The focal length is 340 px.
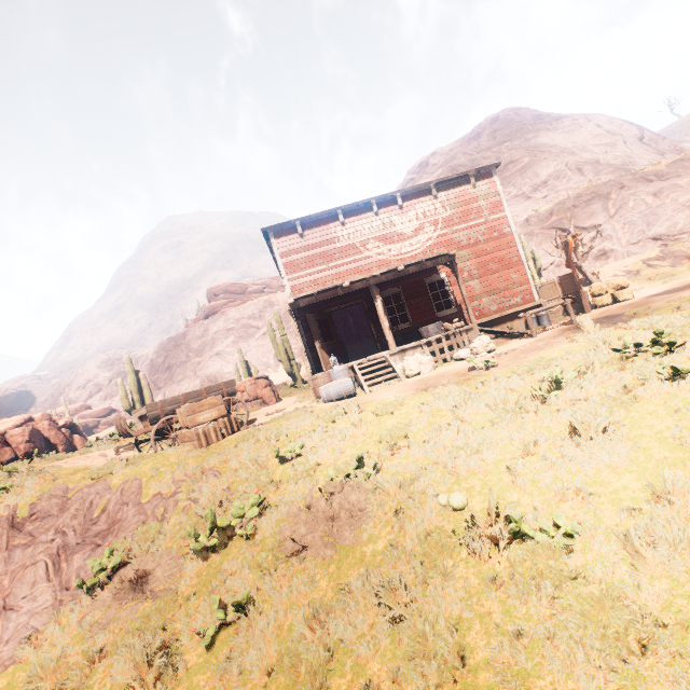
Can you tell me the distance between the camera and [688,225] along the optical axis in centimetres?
2189

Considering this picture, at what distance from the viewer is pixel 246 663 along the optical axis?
349cm

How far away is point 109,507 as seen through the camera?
7.05 meters

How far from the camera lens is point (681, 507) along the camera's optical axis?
10.7ft

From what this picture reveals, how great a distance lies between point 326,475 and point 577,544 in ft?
12.8

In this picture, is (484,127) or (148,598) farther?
(484,127)

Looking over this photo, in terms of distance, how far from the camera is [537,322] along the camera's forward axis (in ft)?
46.8

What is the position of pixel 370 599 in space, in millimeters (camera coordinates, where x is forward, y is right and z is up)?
(3648, 268, -2696)

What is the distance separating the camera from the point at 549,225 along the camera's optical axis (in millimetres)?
28625

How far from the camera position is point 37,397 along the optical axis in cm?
6550

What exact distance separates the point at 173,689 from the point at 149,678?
0.27 metres

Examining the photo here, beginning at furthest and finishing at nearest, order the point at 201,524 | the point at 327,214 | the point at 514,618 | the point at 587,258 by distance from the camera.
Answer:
the point at 587,258
the point at 327,214
the point at 201,524
the point at 514,618

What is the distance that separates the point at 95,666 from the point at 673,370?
28.0 feet

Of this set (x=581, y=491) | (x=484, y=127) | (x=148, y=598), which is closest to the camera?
(x=581, y=491)

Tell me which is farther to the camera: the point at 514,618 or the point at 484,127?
the point at 484,127

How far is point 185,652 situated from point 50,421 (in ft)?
50.5

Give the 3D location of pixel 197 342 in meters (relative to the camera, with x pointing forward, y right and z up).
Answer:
(47.84, -20.41, 0.37)

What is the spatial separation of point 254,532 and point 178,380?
4540cm

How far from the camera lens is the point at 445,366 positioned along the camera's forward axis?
38.0 ft

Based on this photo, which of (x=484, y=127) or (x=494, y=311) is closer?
(x=494, y=311)

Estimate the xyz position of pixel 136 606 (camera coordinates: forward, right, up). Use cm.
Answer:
(470, -284, -356)

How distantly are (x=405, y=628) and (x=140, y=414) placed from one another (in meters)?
9.69

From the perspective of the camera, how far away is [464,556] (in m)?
3.74
